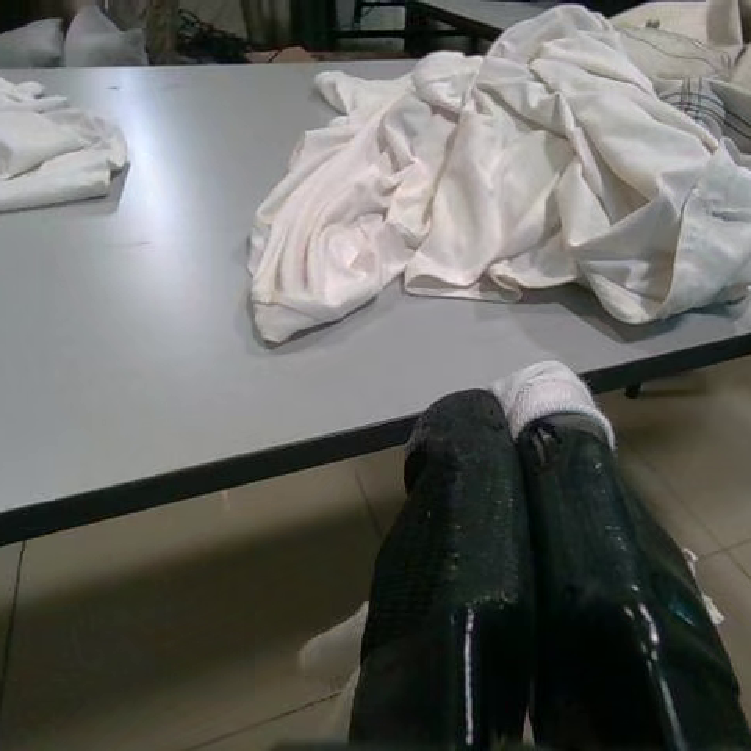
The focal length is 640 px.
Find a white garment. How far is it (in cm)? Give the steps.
Position in the image: (534, 165)
Endpoints: (284, 181), (731, 158)
Apparent size = √((731 - 284)² + (181 - 158)²) = 448 px
Real size ≈ 28.4 cm
Distance from the camera = focal length × real size / apparent size = 640 × 28.4 / 448 = 40.6 cm
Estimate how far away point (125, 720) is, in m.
0.86
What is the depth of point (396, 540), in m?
0.07
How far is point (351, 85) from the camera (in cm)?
70.1
